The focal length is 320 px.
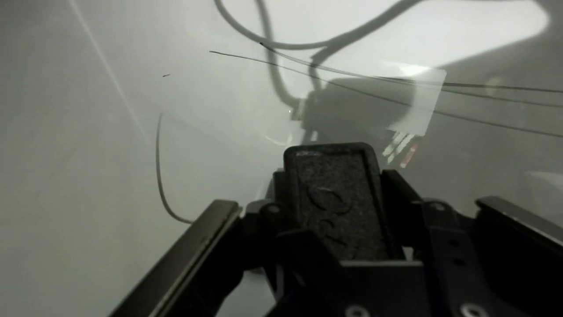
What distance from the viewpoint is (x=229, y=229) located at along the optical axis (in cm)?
10.9

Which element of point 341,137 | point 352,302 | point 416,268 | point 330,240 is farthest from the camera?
point 341,137

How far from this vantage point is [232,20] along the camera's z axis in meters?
0.370

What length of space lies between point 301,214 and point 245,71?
0.209 m

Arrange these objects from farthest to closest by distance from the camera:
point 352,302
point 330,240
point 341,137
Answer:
point 341,137
point 330,240
point 352,302

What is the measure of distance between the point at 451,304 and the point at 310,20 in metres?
0.337

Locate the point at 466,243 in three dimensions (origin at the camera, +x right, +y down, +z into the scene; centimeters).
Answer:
(5.6, 2.5, 9.7)

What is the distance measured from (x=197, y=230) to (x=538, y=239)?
11.0 centimetres

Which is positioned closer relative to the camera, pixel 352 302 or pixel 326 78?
pixel 352 302

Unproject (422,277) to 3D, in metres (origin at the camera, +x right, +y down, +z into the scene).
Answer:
(0.040, 0.034, 0.092)

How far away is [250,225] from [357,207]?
56 millimetres

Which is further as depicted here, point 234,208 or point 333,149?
point 333,149

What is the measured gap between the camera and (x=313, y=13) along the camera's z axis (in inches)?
14.23

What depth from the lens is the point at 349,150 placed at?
0.165 m

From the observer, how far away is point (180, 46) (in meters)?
0.353

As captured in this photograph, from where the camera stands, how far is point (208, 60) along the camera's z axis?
333 mm

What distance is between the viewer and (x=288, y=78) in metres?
0.304

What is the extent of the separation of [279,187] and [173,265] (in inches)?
2.45

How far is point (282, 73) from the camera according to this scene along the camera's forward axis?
0.308 meters

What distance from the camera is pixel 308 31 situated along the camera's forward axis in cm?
34.1

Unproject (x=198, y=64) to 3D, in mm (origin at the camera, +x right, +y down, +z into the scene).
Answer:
(-85, -97, 332)

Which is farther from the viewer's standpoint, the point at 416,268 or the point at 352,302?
the point at 416,268

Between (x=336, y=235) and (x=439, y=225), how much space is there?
1.72 inches
